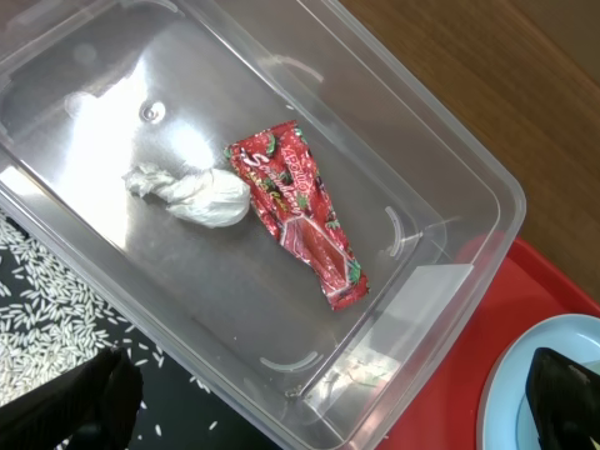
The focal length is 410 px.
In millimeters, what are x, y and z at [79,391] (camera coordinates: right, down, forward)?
(-41, 31, 78)

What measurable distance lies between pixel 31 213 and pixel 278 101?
19.1cm

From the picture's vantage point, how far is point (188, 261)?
27.7 centimetres

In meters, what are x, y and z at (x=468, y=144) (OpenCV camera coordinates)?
(0.094, -0.045, 0.220)

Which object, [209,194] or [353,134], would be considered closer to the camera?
[209,194]

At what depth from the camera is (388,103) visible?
0.24 meters

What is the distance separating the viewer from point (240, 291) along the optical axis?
0.28m

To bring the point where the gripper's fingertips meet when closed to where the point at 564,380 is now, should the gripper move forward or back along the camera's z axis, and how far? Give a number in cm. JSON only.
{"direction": "back", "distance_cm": 1.9}

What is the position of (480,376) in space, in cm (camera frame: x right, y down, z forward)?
(14.0, 11.7, 30.1)

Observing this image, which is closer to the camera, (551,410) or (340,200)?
(551,410)

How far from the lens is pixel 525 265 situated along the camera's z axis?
1.060 ft

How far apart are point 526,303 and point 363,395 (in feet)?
0.63

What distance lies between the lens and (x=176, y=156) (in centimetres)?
29.0

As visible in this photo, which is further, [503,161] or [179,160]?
[503,161]

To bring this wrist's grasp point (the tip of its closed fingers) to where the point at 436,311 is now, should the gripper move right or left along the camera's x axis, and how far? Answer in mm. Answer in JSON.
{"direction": "right", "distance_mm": 65}

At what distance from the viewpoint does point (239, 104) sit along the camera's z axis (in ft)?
1.01

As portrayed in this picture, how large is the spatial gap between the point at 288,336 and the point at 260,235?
72 mm

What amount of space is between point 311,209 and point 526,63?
0.915 ft

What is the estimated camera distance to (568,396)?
7.4 cm

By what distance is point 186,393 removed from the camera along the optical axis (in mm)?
261

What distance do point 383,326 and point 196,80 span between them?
0.722 ft

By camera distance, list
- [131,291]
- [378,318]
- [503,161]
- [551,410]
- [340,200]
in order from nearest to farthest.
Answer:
[551,410], [131,291], [378,318], [340,200], [503,161]

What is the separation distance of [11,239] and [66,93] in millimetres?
103

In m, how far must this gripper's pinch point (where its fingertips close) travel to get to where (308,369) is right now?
0.19

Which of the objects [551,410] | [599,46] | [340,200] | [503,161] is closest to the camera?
[551,410]

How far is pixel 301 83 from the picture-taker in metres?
0.31

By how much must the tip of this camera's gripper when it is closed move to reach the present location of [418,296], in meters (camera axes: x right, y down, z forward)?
(0.067, 0.011, 0.155)
